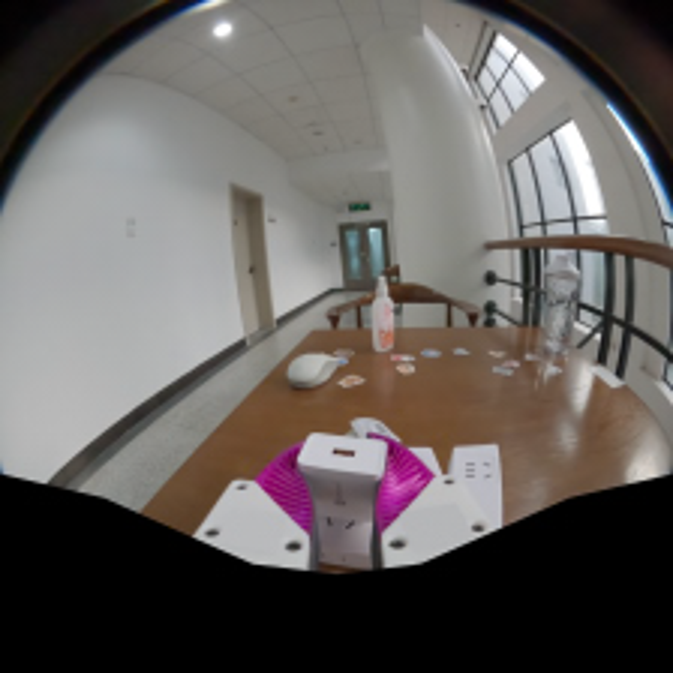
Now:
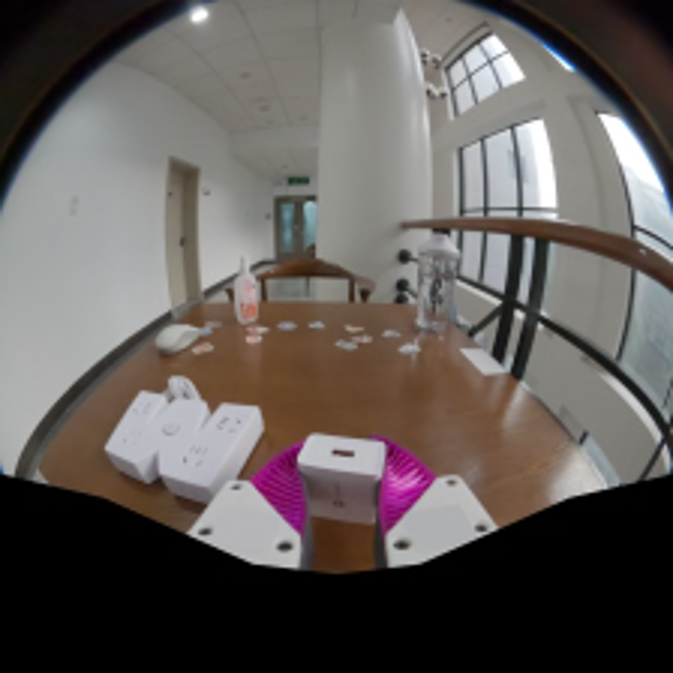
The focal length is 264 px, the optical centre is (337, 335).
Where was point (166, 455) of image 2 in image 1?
hidden
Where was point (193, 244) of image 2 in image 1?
[263, 272]
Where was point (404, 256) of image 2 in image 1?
[490, 278]
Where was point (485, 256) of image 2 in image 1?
hidden
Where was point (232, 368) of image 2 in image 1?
[402, 402]
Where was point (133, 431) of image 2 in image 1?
hidden
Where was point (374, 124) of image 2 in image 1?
[443, 143]
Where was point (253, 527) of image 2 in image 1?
on the gripper
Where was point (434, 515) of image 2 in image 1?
on the gripper
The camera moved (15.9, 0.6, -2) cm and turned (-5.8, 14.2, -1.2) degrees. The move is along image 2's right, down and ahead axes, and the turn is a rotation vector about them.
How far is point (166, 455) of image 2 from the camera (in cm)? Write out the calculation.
Same point in image 1: hidden, so can't triangulate
Estimated depth ≈ 16.5 cm
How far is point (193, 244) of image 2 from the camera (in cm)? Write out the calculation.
Same point in image 1: (263, 272)
Lens distortion: too large to triangulate
Estimated depth ≈ 316.0 cm
